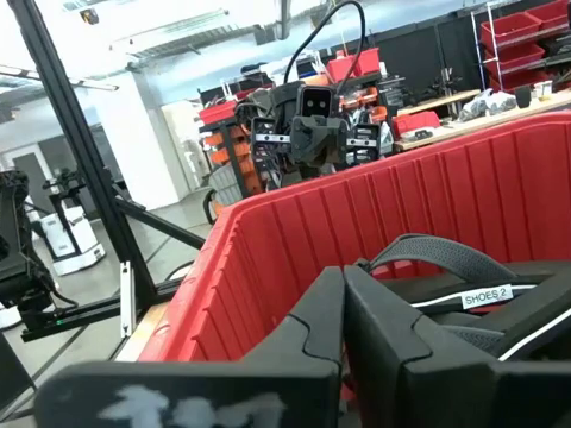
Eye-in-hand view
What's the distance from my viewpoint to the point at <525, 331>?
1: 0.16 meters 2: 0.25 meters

2

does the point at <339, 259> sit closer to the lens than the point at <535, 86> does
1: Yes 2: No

1

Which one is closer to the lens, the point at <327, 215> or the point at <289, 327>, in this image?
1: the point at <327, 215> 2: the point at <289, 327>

2

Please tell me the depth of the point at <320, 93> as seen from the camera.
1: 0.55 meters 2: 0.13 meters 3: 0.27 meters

1

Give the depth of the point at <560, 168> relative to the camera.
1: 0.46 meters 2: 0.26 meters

1

